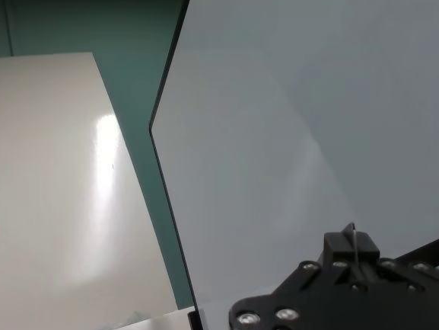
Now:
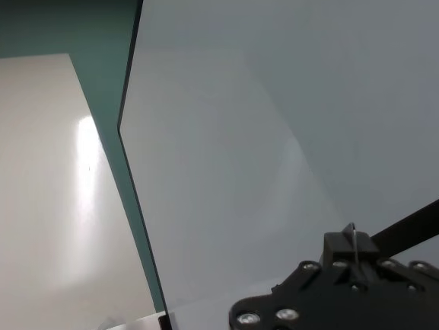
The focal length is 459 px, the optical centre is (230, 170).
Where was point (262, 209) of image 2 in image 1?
[315, 210]
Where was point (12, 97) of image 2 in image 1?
[37, 95]
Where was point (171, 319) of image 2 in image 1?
[201, 315]
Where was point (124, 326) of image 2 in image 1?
[150, 321]
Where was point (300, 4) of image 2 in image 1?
[369, 16]
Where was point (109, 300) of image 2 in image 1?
[133, 296]
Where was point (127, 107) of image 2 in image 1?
[161, 107]
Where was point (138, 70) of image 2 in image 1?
[177, 72]
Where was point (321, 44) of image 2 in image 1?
[392, 54]
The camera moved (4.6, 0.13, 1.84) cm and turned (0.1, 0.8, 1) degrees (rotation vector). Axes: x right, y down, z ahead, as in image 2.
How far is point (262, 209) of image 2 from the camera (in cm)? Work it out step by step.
In image 1: (315, 210)
Lens distortion: small
With the camera's turn undone = (315, 210) rotated by (-0.1, -0.8, -1) degrees = (309, 209)
Shift in x = 309 - 262 = 47 px
Pixels from centre = 309 - 230 = 79 px
Depth = (focal length * move right - pixels from centre * move ahead) / shift = (459 * 4.6 - 79 * 1.84) / 47 = (2111.4 - 145.36) / 47 = 1966.04 / 47 = 41.8 cm
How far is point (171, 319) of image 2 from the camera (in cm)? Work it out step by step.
In image 1: (201, 315)
Lens distortion: small
With the camera's turn undone = (201, 315) rotated by (-0.1, -0.8, -1) degrees = (197, 317)
Shift in x = 197 - 171 = 26 px
Pixels from centre = 197 - 230 = -33 px
Depth = (focal length * move right - pixels from centre * move ahead) / shift = (459 * 4.6 - (-33) * 1.84) / 26 = (2111.4 - (-60.72)) / 26 = 2172.12 / 26 = 83.5 cm
